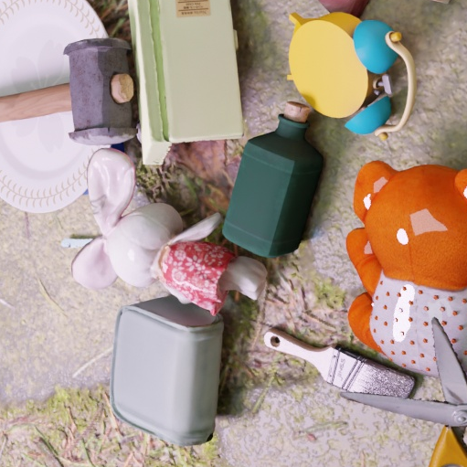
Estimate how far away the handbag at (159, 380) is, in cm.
81.3
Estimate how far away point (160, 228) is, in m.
0.740
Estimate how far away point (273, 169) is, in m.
0.707
